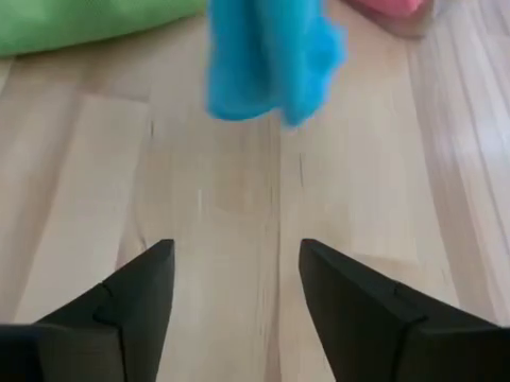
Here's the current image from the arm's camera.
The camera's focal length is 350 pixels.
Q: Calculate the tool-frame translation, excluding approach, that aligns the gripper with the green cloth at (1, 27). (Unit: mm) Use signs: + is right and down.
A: (-137, -77)
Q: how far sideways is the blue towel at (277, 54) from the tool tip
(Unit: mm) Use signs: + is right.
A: 15
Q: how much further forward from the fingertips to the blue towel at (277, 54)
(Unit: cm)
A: 4.2
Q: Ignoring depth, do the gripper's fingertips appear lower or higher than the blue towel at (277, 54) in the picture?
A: lower
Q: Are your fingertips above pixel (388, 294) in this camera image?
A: yes
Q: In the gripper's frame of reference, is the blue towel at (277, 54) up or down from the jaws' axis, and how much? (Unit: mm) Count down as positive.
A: -59
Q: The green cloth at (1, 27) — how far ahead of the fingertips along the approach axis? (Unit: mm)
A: 134
